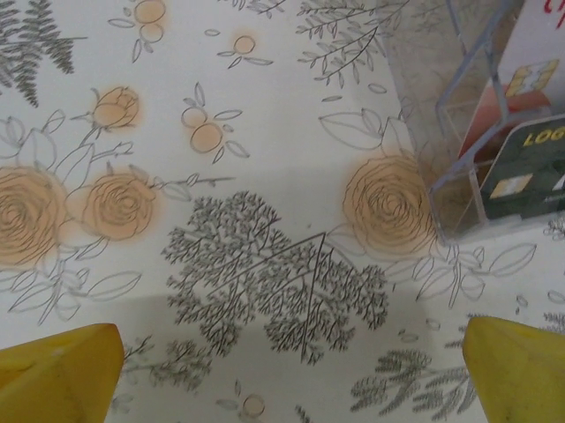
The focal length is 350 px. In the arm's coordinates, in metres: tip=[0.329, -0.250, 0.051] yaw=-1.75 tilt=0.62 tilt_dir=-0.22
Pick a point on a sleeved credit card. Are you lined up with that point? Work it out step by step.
Sleeved credit card: pixel (524, 181)
Spot straight below the gripper: (288, 319)
Offset right in the image ~ 0.072 m
Offset up in the image ~ 0.045 m
Image right, in the arm's axes = (cos(yaw), sin(yaw)) = (cos(-1.75), sin(-1.75)) = (-0.178, -0.984)
Image up, in the arm's axes = (-sin(yaw), cos(yaw)) = (0.984, -0.178)
Move = offset right * image right + offset up * image up = 0.072 * (-0.178, -0.984) + 0.045 * (0.984, -0.178) = (0.031, -0.079) m
Goal = tip + move = (0.329, -0.250) + (0.031, -0.079) = (0.360, -0.329) m
Distance to move = sqrt(0.031**2 + (-0.079)**2) = 0.085 m
Lined up (within 0.02 m)? 0.085 >= 0.02, so no
